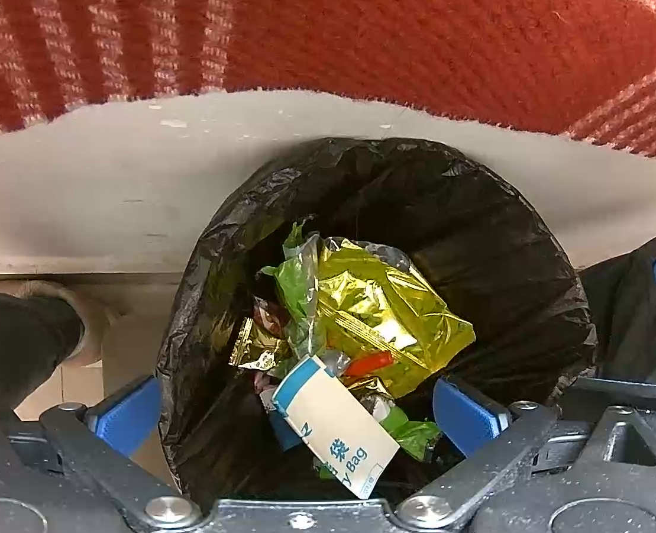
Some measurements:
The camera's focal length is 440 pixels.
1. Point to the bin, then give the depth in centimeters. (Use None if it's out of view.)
(511, 256), 28.2 centimetres
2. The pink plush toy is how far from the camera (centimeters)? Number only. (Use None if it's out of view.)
None
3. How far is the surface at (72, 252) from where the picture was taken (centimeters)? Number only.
42.3
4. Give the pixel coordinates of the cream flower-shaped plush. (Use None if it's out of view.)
None
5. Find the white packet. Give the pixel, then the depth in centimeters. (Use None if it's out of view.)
(333, 427), 31.7 centimetres
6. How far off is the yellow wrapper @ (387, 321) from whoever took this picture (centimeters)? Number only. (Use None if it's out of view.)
34.8
